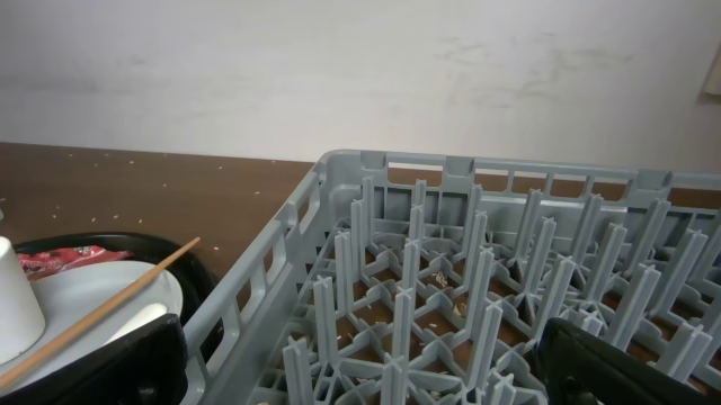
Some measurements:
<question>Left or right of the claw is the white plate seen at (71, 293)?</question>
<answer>Left.</answer>
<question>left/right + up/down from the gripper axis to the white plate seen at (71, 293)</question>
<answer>Left by 282 mm, then down by 158 mm.</answer>
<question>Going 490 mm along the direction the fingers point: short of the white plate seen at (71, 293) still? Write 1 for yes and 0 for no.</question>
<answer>0</answer>
